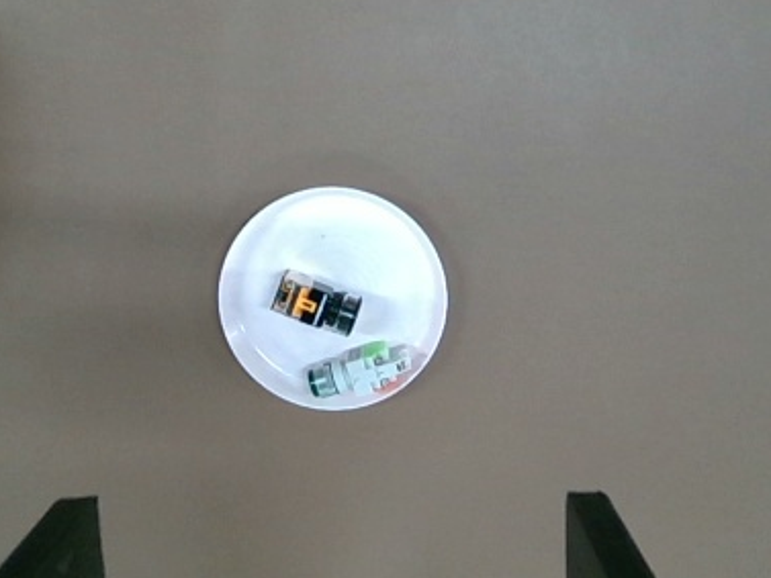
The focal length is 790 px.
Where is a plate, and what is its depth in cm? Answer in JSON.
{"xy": [346, 237], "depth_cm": 64.5}
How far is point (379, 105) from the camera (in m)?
0.64
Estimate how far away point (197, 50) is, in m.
0.63
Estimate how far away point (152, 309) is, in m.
0.66
